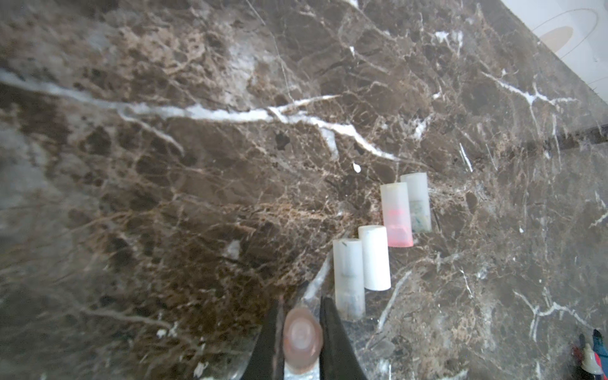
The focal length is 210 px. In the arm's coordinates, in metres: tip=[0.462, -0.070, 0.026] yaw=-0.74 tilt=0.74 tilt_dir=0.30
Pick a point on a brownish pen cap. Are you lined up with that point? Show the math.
Brownish pen cap: at (303, 338)
Spot straight below the gripper: (291, 302)
Offset right in the picture ≈ -0.008 m, after correcting for the viewing angle (in raw pixels, the point is right of the landing spot)
Offset up in the picture ≈ -0.002 m
Picture right, in the arm's axes = (cos(yaw), sin(yaw)) = (cos(-0.74), sin(-0.74)) = (0.738, -0.674)
Picture up, in the arm's axes = (-sin(yaw), cos(yaw)) = (0.674, 0.738)
Move = offset right * picture right + offset up * picture up = -0.008 * (0.738, -0.674) + (-0.002) * (0.674, 0.738) = (-0.007, 0.004) m
Goal = tip + move = (0.462, -0.070) + (-0.007, 0.004) = (0.455, -0.066) m
Length of the move = sqrt((-0.007)^2 + 0.004^2) = 0.008 m
Lined up (within 0.02 m)? 0.008 < 0.02, so yes
